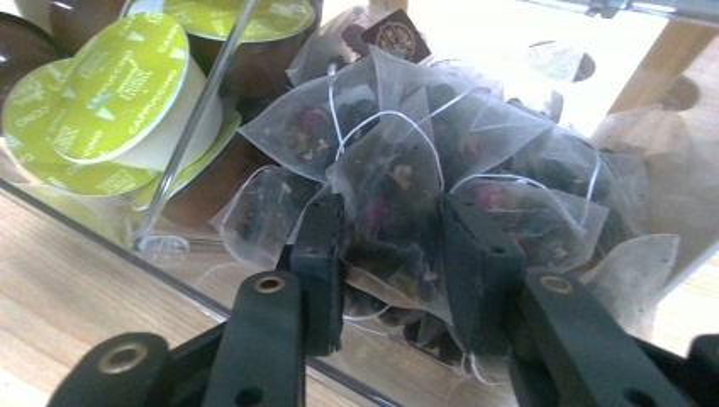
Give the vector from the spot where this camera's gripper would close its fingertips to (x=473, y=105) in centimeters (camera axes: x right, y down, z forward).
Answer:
(2.7, -3.7, 0.2)

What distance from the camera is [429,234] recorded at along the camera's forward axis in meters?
0.09

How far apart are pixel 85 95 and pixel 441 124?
0.11 m

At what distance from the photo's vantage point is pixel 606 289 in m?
0.07

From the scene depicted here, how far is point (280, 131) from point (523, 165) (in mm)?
78

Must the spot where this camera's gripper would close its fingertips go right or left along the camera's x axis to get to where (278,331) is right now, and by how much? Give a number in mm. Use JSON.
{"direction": "left", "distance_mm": 22}

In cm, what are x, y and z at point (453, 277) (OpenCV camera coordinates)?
(2.2, 1.7, 8.5)

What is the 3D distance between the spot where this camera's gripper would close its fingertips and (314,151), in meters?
0.04

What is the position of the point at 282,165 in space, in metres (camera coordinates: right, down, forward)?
(-0.028, -0.014, 0.135)

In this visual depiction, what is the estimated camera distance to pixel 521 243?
86mm

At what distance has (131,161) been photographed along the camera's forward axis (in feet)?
0.36

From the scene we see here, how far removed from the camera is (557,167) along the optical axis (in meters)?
0.11

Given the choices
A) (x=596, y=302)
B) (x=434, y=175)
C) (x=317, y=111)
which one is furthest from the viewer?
(x=317, y=111)

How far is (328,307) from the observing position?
7.3 cm

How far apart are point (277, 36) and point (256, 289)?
0.308ft

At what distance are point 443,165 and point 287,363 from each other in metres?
0.06

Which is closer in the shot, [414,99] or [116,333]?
[414,99]

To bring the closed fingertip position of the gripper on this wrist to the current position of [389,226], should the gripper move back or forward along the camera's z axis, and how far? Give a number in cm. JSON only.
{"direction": "back", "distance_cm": 2.2}

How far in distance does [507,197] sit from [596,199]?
3.3 centimetres

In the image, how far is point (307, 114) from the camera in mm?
124

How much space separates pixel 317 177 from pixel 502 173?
5.9 centimetres

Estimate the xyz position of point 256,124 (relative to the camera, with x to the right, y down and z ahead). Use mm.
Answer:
(-33, -26, 120)

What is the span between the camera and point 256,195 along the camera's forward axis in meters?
0.13

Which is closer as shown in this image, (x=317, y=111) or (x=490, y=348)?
(x=490, y=348)

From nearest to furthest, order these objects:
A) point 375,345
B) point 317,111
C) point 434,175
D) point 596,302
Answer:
point 596,302
point 434,175
point 317,111
point 375,345

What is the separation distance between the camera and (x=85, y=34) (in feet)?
0.50

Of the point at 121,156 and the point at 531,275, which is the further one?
the point at 121,156
